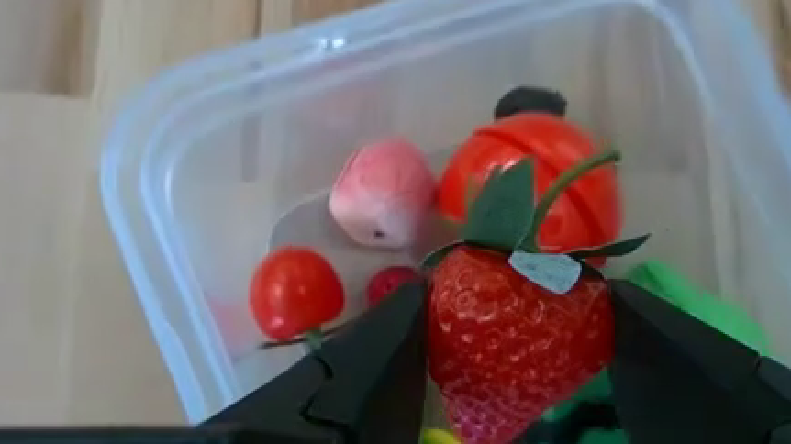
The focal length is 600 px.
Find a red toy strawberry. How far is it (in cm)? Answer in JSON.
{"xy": [518, 310], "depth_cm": 9.2}
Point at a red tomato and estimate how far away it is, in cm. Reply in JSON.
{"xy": [298, 296], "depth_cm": 16.2}
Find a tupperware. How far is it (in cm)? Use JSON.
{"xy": [612, 24], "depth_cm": 24.2}
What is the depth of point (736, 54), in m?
0.26
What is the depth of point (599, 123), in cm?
23.1
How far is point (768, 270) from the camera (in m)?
0.25
